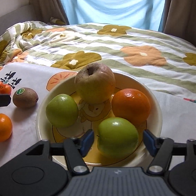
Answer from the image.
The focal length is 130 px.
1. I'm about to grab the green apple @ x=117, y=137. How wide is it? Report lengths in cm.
4.3 centimetres
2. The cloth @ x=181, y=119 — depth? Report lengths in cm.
22.4 centimetres
